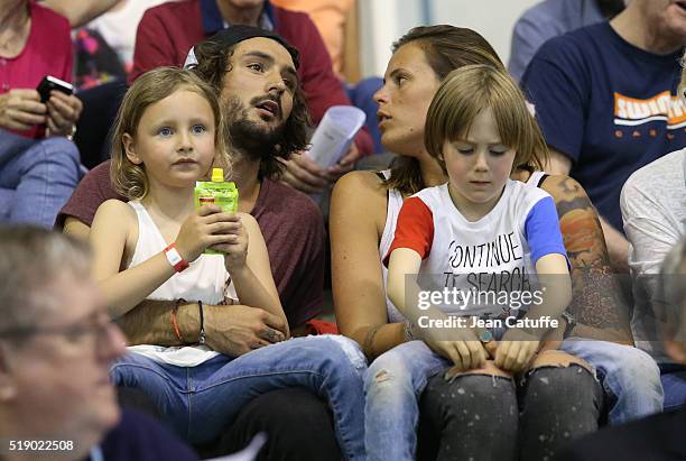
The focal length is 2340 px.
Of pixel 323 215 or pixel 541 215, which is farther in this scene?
pixel 323 215

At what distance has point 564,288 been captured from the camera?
4.37 metres

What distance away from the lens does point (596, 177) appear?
6.20 metres

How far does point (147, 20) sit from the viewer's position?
673 centimetres

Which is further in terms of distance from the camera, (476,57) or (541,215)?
(476,57)

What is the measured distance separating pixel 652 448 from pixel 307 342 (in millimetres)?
1427

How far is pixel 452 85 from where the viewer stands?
457 cm

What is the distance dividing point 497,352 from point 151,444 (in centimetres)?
135

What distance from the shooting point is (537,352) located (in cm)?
434

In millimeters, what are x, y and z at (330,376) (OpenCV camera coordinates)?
(-24, 272, 4363)

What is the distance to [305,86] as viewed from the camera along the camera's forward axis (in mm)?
7000

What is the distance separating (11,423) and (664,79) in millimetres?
3762

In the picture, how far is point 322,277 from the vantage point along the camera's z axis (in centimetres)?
549

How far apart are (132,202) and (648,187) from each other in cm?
117

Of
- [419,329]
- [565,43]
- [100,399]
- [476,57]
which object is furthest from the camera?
[565,43]

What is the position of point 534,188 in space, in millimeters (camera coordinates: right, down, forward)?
(382, -83, 4664)

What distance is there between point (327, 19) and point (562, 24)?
1.11m

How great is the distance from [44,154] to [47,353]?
10.6 ft

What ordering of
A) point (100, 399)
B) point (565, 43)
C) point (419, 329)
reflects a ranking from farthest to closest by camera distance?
point (565, 43)
point (419, 329)
point (100, 399)

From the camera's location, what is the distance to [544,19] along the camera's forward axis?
300 inches

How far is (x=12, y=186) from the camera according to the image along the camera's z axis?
19.8ft

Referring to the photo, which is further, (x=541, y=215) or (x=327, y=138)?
(x=327, y=138)

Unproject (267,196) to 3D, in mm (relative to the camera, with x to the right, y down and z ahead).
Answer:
(-177, -78, 5449)
